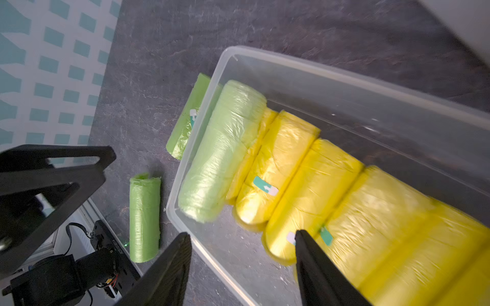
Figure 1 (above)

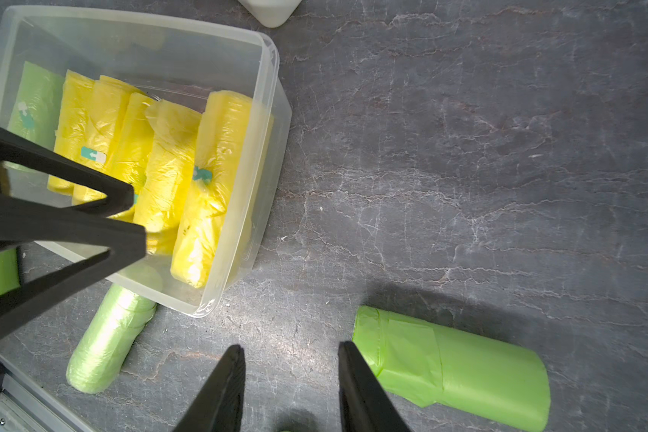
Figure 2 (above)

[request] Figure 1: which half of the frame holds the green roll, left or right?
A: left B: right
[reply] A
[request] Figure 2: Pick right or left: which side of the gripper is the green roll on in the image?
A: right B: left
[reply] A
